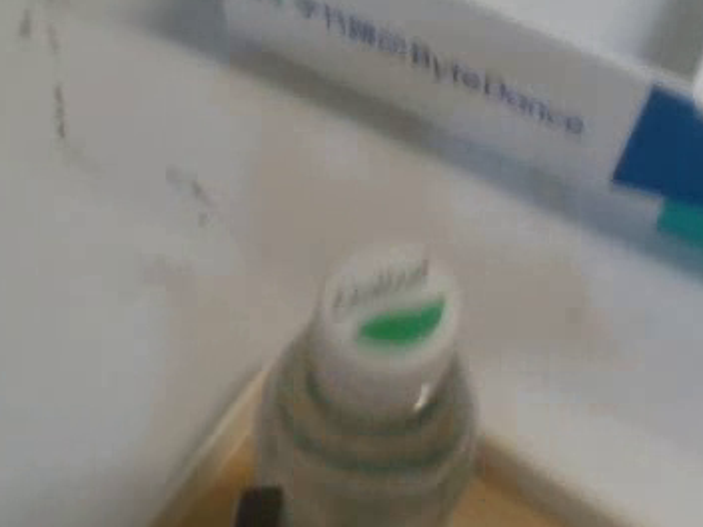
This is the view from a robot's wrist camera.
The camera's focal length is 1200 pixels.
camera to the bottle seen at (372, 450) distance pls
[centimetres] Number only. 28.3
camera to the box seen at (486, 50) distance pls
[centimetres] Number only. 47.6
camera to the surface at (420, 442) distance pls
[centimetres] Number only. 28.7
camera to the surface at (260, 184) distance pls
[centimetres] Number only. 50.6
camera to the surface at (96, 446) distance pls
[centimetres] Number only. 44.3
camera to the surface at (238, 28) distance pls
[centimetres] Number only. 53.7
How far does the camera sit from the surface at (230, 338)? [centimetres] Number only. 47.0
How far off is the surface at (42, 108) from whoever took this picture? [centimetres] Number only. 51.7
